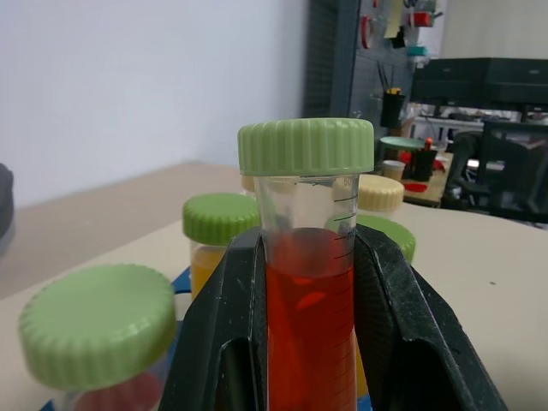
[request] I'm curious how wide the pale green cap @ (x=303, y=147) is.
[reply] I'd say 12 millimeters.
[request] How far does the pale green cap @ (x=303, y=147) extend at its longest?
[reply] My estimate is 31 millimeters.
